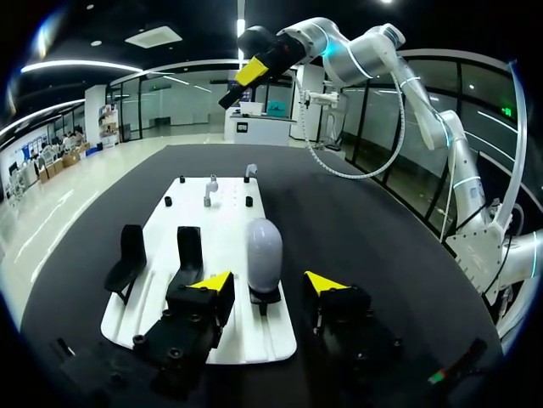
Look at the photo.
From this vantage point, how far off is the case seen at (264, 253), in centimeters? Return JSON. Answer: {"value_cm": 10.1}
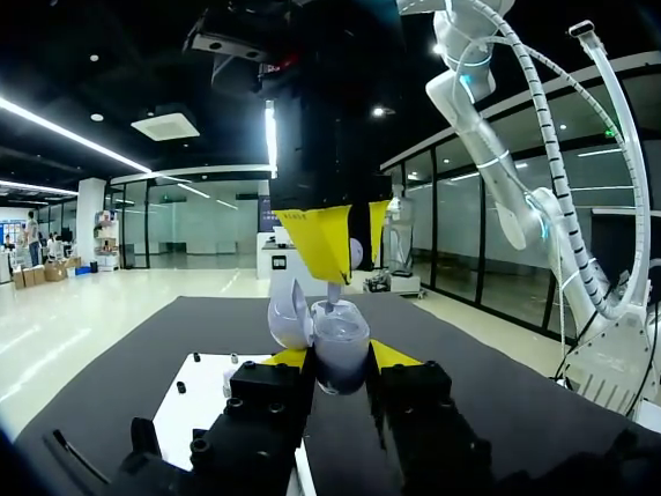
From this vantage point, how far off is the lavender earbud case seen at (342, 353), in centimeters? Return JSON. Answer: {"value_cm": 10.7}
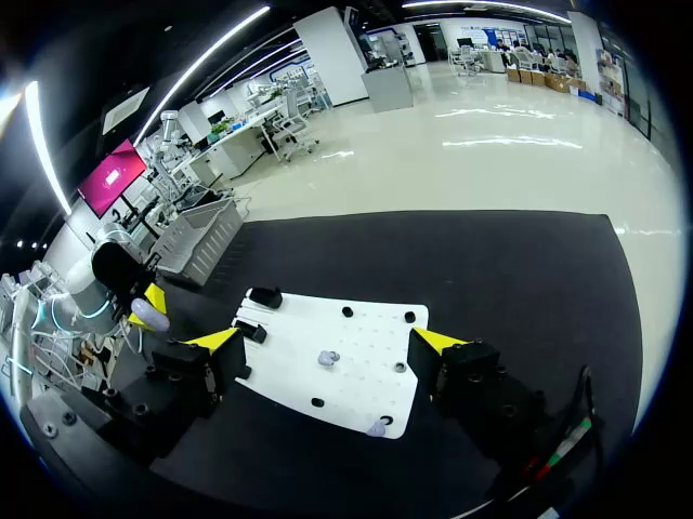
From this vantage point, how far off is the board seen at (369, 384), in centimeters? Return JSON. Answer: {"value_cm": 21.7}
